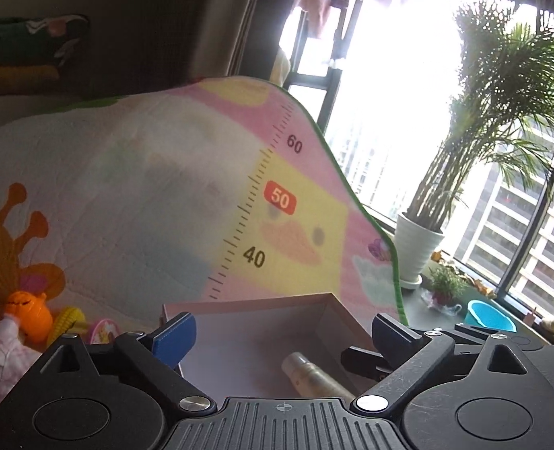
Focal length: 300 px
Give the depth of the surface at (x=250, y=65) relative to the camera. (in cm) 89
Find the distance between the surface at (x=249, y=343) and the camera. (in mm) 320
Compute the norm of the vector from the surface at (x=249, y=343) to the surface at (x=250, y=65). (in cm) 87
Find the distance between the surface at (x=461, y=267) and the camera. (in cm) 176
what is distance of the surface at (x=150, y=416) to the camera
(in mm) 51
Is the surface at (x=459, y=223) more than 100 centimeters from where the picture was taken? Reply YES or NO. YES
